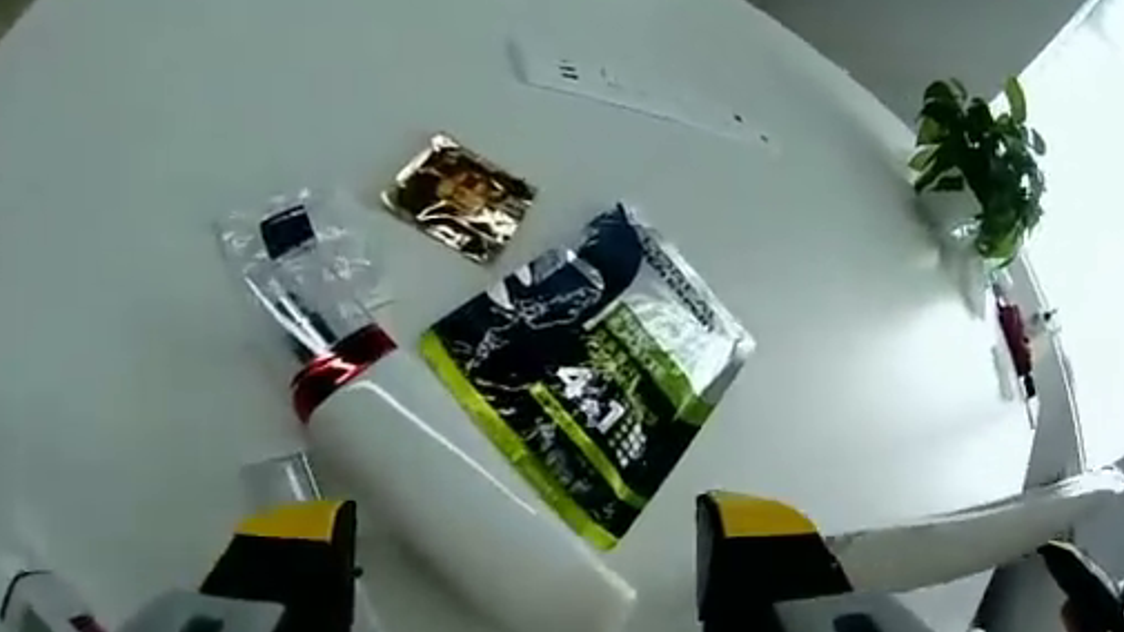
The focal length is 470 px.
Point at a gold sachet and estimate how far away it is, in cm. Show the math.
Location: (457, 194)
Edges: (406, 165), (515, 231)
Apparent span = √((515 - 406)² + (231 - 165)²) = 127 px
True span ≈ 6.3 cm
Depth = focal length × true span / apparent span = 470 × 6.3 / 127 = 23.3 cm
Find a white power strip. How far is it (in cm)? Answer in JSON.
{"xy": [639, 96], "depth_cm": 35.0}
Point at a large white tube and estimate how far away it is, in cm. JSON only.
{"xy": [457, 499], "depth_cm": 12.4}
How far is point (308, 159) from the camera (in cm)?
20.2
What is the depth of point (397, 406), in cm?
13.1
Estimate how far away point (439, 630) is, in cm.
13.0
